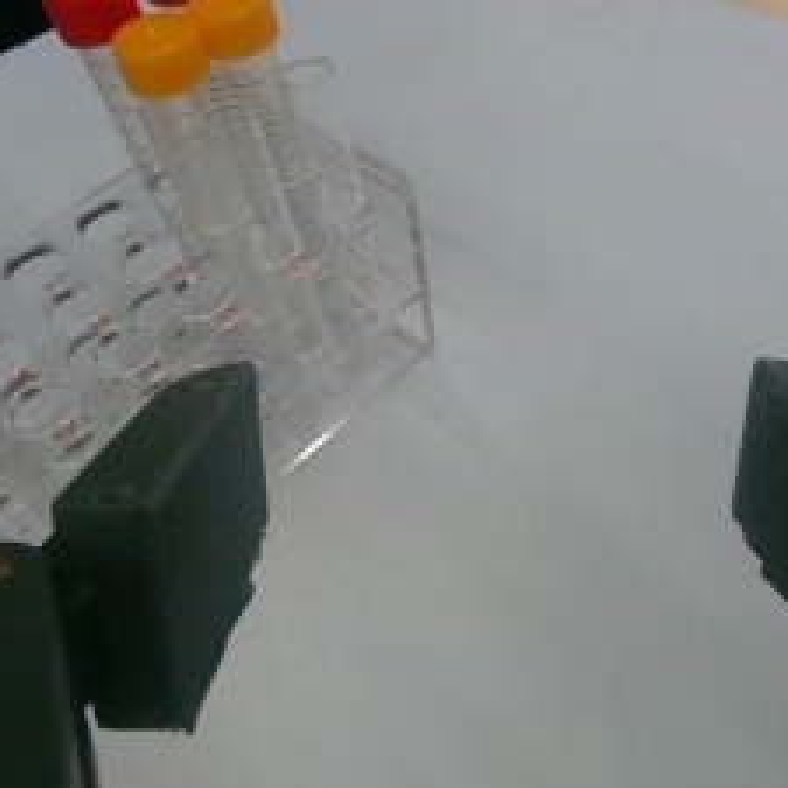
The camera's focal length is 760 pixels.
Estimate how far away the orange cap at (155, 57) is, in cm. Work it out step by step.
True span ≈ 2.0 cm
Endpoints: (120, 71), (202, 40)
Span in the image = √((202 - 120)² + (71 - 40)²) = 88 px
Depth = focal length · true span / span in the image = 760 · 2.0 / 88 = 17.3 cm
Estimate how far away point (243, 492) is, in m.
0.092
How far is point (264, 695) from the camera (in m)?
0.206
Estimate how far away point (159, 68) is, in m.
0.176
